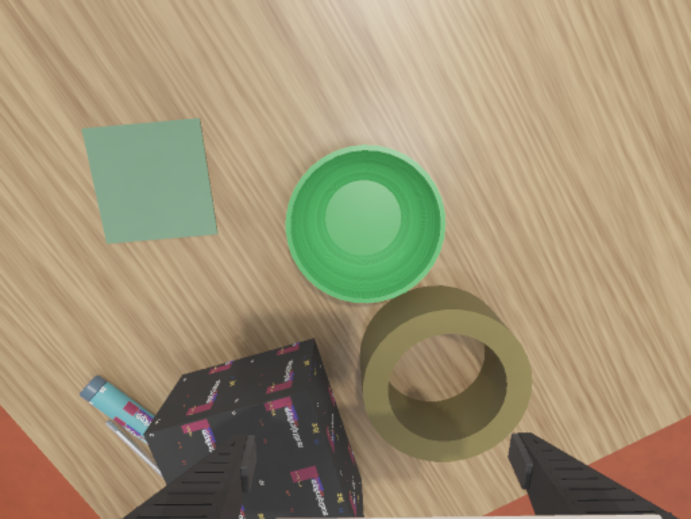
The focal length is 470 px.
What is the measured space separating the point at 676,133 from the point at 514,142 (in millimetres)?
106

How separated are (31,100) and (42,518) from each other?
120.3cm

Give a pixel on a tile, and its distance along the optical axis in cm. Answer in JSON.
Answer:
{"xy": [151, 180], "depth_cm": 31.1}

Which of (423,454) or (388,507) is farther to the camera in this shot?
(388,507)

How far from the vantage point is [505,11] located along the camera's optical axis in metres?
0.29

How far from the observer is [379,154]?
0.28 meters

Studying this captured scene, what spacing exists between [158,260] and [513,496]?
329 millimetres

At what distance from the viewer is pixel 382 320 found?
316mm

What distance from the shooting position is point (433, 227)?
0.30 metres

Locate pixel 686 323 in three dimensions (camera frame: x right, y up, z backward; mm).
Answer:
(247, -47, -343)

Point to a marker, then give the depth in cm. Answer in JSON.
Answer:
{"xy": [118, 406], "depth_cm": 33.7}

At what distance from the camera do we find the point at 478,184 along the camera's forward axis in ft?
1.04

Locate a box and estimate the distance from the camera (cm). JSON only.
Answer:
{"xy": [281, 423], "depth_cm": 27.7}

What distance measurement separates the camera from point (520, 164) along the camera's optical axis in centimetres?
31.3

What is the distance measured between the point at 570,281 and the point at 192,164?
271mm

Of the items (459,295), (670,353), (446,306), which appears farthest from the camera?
(670,353)

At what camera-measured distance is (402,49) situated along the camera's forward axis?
0.29 metres

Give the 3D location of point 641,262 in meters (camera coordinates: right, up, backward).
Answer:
(0.207, -0.002, -0.331)

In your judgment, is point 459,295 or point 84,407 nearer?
point 459,295

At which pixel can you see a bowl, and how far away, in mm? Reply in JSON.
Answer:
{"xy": [365, 223], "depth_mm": 318}

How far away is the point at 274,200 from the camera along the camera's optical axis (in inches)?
12.49
